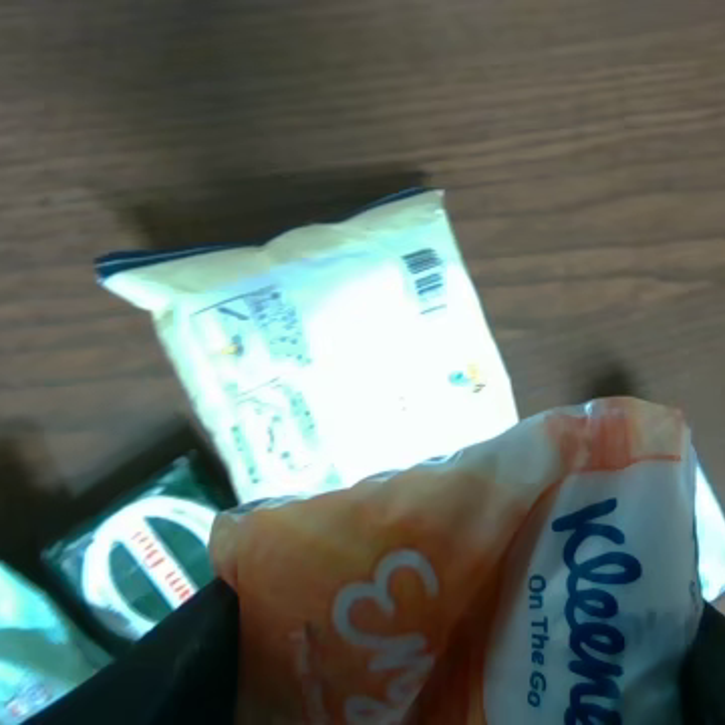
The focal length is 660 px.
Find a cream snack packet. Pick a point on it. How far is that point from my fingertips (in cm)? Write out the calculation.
Where the fingertips would meet: at (429, 595), depth: about 9.5 cm
Cream snack packet: at (321, 325), depth: about 22.4 cm
Ahead = object depth - fingertip depth = 22.4 - 9.5 = 12.9 cm
Right of the fingertips: about -3.8 cm
Down from the fingertips: about -4.7 cm
Straight-line distance = sqrt(ahead^2 + right^2 + down^2) = sqrt(12.9^2 + (-3.8)^2 + (-4.7)^2) = 14.2 cm
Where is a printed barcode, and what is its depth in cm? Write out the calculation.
Location: (423, 262)
Edge pixels: (419, 250), (438, 307)
Span in the image = sqrt((438 - 419)^2 + (307 - 250)^2) = 60 px
True span: about 2.2 cm
Distance from the camera = focal length * true span / span in the image = 660 * 2.2 / 60 = 24.2 cm
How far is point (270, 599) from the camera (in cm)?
7.7
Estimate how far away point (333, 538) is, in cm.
7.7
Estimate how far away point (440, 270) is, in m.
0.247
